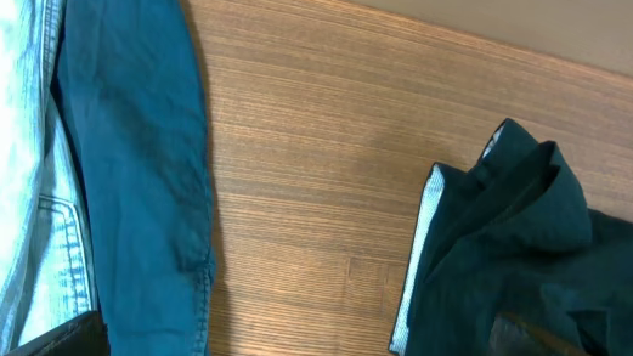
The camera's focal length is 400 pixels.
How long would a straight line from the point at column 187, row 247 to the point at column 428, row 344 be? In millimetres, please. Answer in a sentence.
A string stretched from the point at column 187, row 247 to the point at column 428, row 344 would measure 196 mm.

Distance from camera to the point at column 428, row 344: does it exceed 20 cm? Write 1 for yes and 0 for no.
1

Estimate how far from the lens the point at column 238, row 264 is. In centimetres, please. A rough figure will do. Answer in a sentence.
In camera coordinates, the point at column 238, row 264 has a depth of 34 cm.

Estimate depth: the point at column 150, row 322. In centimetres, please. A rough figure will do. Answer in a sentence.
Relative to the camera, the point at column 150, row 322 sits at a depth of 26 cm.

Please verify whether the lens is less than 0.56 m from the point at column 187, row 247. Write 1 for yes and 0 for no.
1

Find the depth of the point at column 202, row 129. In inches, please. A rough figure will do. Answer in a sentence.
The point at column 202, row 129 sits 14 in from the camera.

